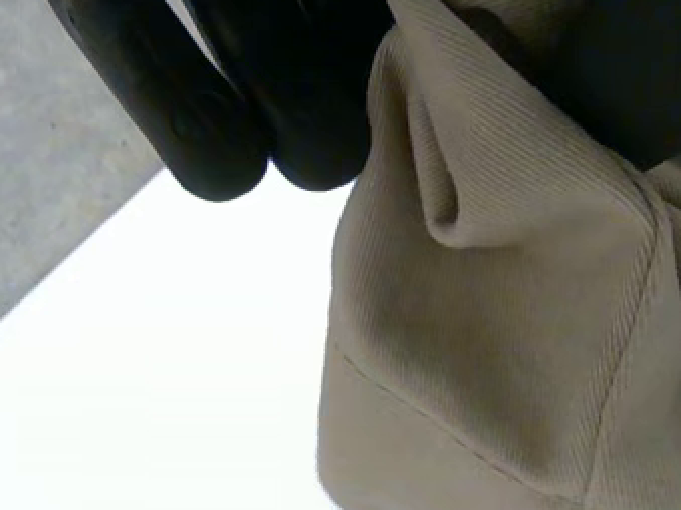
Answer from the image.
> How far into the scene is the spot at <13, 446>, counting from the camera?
~481 mm
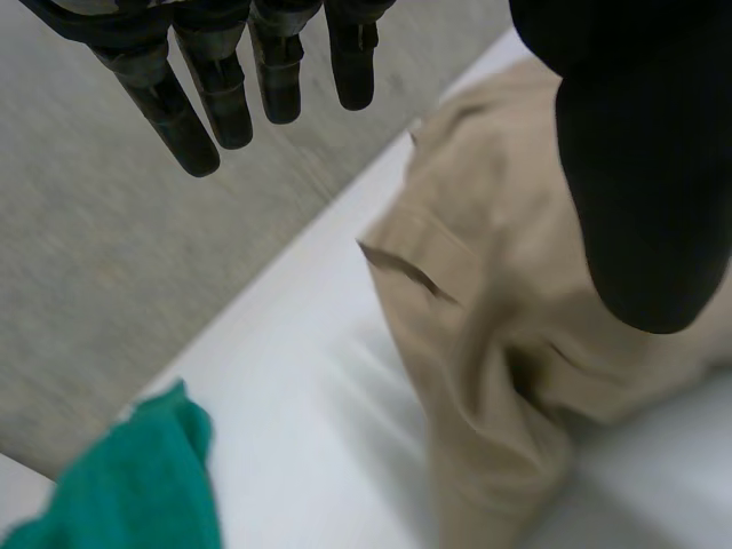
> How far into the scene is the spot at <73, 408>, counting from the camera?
~608 mm
